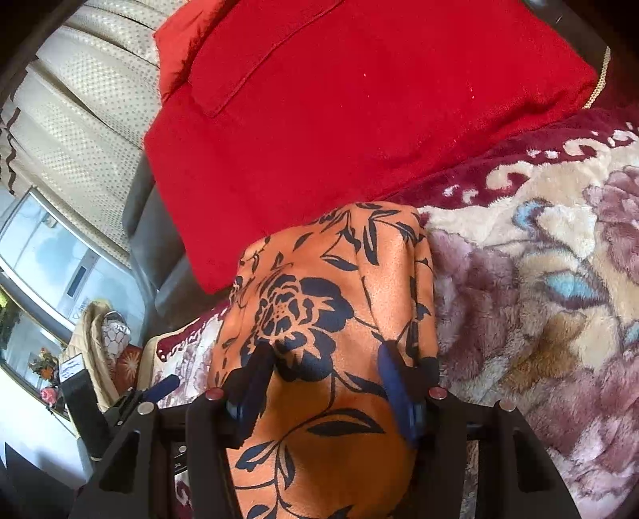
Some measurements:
depth of the surface at (439, 238)

Approximately 18.9 cm

What is the depth value of the surface at (153, 110)?

Approximately 53.8 cm

How far is the surface at (435, 409) from me, looking through this camera?

Approximately 6.7 cm

i need the depth for the surface at (157, 231)

Approximately 61.4 cm

